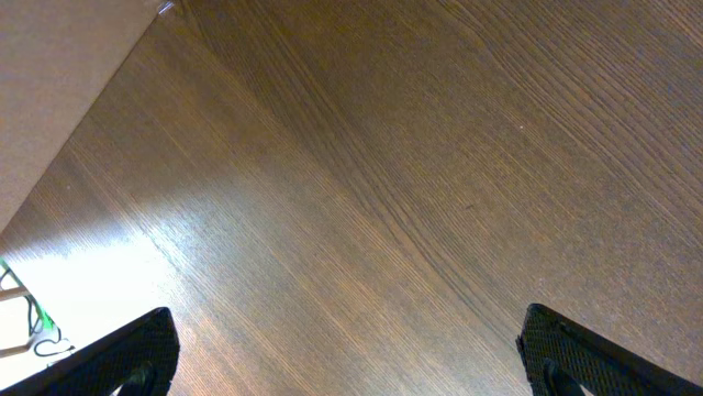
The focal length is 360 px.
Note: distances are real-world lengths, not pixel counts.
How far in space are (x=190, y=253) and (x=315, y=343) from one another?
0.544 ft

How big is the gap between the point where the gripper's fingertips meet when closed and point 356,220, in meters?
0.249

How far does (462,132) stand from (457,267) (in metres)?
0.122

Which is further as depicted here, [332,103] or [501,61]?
[332,103]

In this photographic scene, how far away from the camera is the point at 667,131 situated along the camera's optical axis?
0.282 meters

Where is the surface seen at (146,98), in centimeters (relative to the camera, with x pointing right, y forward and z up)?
(-22.3, 38.4, 10.9)

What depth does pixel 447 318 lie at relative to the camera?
0.331m

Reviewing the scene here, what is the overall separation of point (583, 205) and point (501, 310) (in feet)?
0.379

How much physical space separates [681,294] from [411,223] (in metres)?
0.225

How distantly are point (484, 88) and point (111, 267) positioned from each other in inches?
17.51

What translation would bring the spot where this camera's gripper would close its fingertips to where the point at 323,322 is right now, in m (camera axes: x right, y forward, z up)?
(-0.028, 0.263, -0.091)

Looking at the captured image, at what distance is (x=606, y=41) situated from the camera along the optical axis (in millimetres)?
287

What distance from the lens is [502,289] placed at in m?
0.319

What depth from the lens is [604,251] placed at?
0.978 feet

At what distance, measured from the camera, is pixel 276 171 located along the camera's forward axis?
0.358 m

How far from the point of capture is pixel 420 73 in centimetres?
32.1

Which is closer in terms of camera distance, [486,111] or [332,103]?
[486,111]

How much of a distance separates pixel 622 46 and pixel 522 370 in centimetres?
28.7

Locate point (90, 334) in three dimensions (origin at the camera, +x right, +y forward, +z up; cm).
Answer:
(-31.6, 42.6, -16.4)

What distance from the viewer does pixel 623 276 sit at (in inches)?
11.67

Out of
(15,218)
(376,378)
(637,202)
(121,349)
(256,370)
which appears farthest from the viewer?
(15,218)

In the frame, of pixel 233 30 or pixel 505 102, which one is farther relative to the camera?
pixel 233 30

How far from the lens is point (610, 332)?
302mm

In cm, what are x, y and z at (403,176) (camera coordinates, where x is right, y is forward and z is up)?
(4.8, 33.1, 2.1)

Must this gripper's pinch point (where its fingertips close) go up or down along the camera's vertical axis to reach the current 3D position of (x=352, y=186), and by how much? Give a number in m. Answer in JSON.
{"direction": "up", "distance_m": 0.045}

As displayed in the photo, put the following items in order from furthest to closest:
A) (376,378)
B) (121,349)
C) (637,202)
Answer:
1. (376,378)
2. (637,202)
3. (121,349)

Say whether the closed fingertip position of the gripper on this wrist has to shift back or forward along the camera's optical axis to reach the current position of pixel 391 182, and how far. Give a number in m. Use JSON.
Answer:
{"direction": "forward", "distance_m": 0.238}
